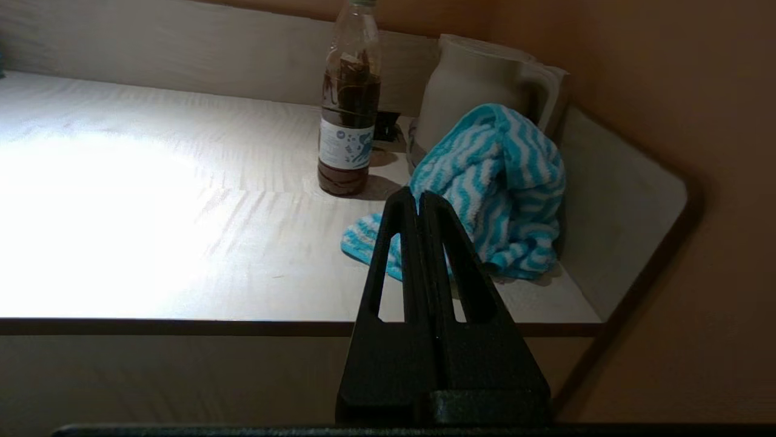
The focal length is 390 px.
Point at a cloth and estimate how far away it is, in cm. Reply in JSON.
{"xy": [491, 167], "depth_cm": 37.9}
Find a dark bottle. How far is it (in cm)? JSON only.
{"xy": [351, 77], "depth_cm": 42.4}
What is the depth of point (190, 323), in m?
0.312
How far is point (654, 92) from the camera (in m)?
0.364
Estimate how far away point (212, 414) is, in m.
0.380
